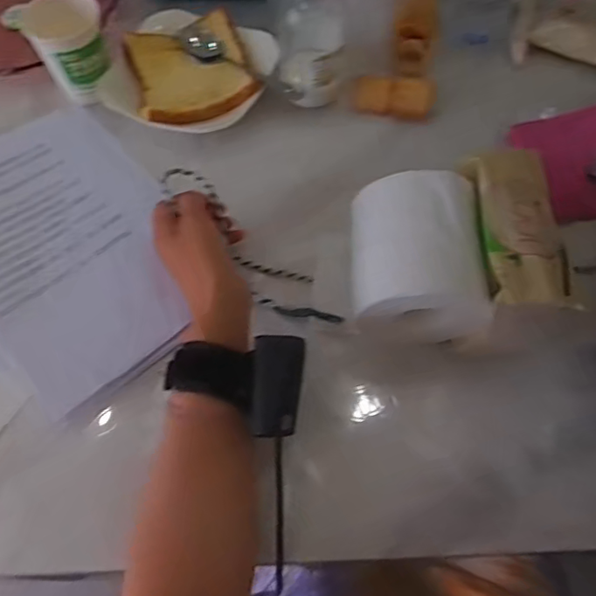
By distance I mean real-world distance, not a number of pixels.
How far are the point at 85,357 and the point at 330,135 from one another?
31.8cm

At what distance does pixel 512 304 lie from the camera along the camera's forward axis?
373 mm

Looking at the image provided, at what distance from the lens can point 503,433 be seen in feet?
1.378

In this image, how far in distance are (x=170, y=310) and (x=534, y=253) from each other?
0.940ft

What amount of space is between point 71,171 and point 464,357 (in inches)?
16.13

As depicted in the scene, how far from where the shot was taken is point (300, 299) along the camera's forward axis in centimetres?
48.1

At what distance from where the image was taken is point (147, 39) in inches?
23.58

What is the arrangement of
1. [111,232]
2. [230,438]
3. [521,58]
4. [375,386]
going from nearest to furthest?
[230,438]
[375,386]
[111,232]
[521,58]

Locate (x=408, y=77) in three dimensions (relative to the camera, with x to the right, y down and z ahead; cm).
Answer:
(11.6, -23.2, 58.5)

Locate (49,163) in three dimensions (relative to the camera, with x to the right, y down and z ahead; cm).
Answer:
(-24.6, -13.3, 55.1)

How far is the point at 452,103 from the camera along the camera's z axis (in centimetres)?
64.5

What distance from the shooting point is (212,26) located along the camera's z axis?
0.607 metres

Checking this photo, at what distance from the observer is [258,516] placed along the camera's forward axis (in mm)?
384

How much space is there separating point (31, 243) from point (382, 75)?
39.0 cm

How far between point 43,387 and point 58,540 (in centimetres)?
11.4

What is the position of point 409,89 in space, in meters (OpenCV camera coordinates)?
(0.117, -0.218, 0.583)

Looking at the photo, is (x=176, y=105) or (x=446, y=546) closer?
(x=446, y=546)

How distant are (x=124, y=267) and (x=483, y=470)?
341 mm

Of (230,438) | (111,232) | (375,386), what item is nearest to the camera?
(230,438)

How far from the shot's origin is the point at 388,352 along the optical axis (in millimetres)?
451

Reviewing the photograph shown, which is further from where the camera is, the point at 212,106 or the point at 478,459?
the point at 212,106

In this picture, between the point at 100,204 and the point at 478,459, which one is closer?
the point at 478,459

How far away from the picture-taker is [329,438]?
16.99 inches
